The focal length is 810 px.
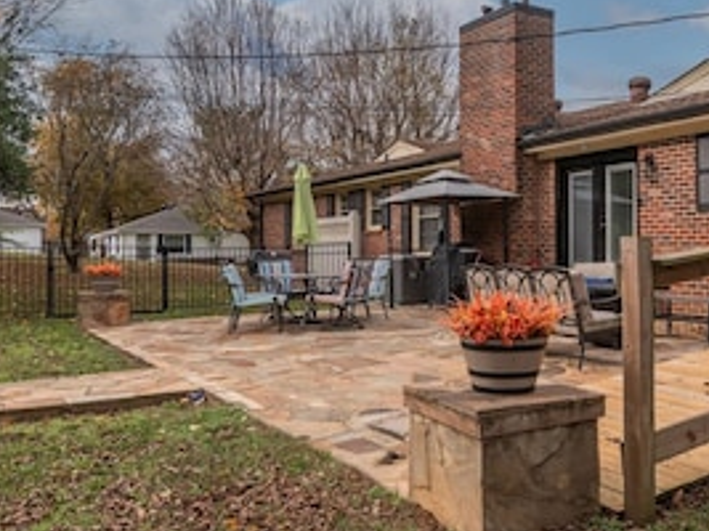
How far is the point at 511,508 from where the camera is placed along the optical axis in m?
3.40

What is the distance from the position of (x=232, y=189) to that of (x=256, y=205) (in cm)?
196

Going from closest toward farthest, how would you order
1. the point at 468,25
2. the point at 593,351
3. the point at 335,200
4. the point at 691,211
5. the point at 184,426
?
the point at 184,426, the point at 593,351, the point at 691,211, the point at 468,25, the point at 335,200

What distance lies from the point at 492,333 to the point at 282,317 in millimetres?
8398

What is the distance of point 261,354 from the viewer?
28.5 feet

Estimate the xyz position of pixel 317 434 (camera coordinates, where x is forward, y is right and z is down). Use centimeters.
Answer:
(527, -21, 107)

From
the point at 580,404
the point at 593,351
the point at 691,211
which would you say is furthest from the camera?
the point at 691,211

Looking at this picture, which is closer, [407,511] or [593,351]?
[407,511]

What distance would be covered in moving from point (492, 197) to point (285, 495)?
329 inches

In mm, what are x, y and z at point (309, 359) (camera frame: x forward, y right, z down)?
(8178, -412, 929)

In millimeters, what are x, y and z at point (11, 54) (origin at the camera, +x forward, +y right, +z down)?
(14340, -5621, -3533)

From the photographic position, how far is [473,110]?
1289 centimetres

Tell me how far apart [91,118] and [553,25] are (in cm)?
1621

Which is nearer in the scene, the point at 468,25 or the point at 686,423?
the point at 686,423

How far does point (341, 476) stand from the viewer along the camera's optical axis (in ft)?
14.4

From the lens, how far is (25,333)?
11.1 meters

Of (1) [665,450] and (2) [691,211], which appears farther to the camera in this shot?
(2) [691,211]

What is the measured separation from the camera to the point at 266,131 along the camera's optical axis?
2637 cm

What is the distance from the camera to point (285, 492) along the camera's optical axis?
166 inches

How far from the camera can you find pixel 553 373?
6.92m

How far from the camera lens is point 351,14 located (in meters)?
26.7

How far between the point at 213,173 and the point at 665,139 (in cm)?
1903

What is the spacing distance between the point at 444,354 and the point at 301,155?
1956cm
